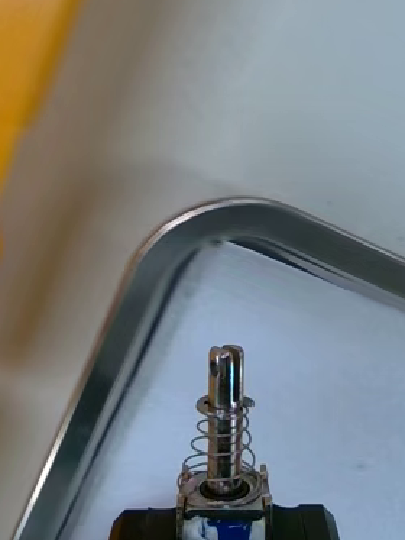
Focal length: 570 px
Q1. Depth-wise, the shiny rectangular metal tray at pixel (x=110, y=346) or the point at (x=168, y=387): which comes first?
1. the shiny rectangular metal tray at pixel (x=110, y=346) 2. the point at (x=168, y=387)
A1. 1.

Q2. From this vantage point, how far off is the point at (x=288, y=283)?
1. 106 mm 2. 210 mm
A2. 2.

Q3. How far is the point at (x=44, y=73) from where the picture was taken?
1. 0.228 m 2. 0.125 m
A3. 2.

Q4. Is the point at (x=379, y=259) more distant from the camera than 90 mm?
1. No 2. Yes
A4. 2.

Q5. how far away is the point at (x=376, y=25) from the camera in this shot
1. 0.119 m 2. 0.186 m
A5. 2.

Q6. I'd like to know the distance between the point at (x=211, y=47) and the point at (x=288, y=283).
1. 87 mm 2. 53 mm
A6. 1.

